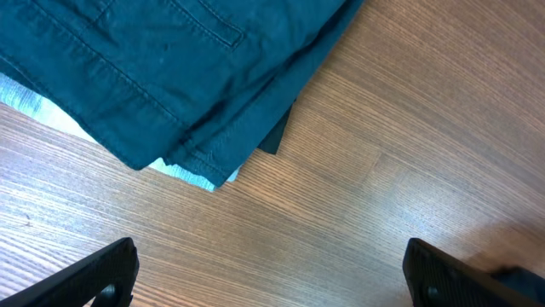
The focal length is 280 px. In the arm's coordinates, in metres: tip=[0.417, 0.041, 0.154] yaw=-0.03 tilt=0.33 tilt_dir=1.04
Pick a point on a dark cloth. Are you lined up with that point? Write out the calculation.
Dark cloth: at (176, 75)
Where the gripper would land: (243, 161)
Offset right in the image ≈ -0.043 m
Offset up in the image ≈ 0.067 m
Image right, in the arm's axes = (cos(yaw), sin(yaw)) = (cos(-0.03), sin(-0.03)) = (1.000, -0.030)
Image up, in the arm's axes = (-sin(yaw), cos(yaw)) = (0.030, 1.000)
Move = offset right × image right + offset up × image up = -0.043 × (1.000, -0.030) + 0.067 × (0.030, 1.000) = (-0.041, 0.068) m
New position = tip + move = (0.417, 0.041) + (-0.041, 0.068) = (0.376, 0.109) m
Distance to move = √((-0.041)² + 0.068²) = 0.079 m
Lined up (within 0.02 m)? 0.079 ≥ 0.02, so no
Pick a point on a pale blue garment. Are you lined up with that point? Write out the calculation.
Pale blue garment: at (32, 105)
Where the gripper would land: (243, 161)
Offset right in the image ≈ -0.158 m
Offset up in the image ≈ 0.049 m
Image right, in the arm's axes = (cos(yaw), sin(yaw)) = (cos(-0.03), sin(-0.03)) = (1.000, -0.030)
Image up, in the arm's axes = (-sin(yaw), cos(yaw)) = (0.030, 1.000)
Move = offset right × image right + offset up × image up = -0.158 × (1.000, -0.030) + 0.049 × (0.030, 1.000) = (-0.157, 0.054) m
New position = tip + move = (0.417, 0.041) + (-0.157, 0.054) = (0.260, 0.095) m
Distance to move = √((-0.157)² + 0.054²) = 0.166 m
Lined up (within 0.02 m)? 0.166 ≥ 0.02, so no
